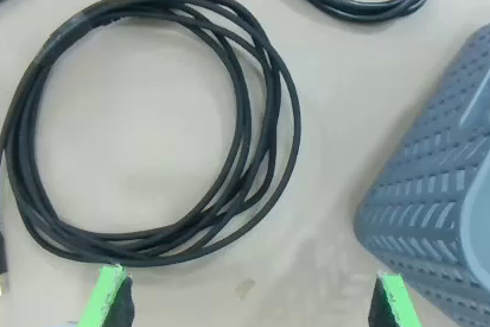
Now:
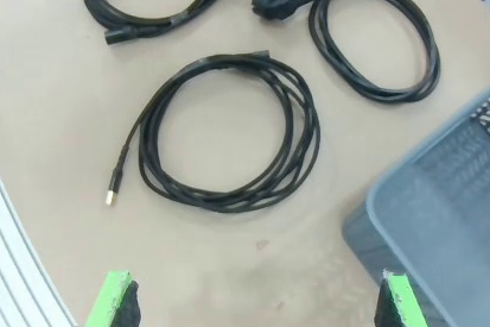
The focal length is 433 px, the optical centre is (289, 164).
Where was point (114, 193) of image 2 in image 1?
[1, 275]
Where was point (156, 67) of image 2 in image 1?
[9, 49]
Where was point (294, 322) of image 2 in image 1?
out of view
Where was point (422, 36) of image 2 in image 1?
out of view
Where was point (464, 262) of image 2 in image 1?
out of view
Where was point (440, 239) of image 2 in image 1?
[482, 205]
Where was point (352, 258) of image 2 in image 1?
[378, 267]
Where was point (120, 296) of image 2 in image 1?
on the gripper
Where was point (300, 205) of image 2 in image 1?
[287, 211]
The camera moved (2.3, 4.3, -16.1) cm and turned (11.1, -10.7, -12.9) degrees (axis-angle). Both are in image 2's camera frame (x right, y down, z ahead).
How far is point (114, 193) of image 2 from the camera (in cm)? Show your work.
Same point in image 1: (1, 275)
Lens distortion: too large to triangulate
Depth ≈ 38.5 cm
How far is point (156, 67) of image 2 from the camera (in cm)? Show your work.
Same point in image 1: (9, 49)
Lens distortion: too large to triangulate
Depth ≈ 42.8 cm
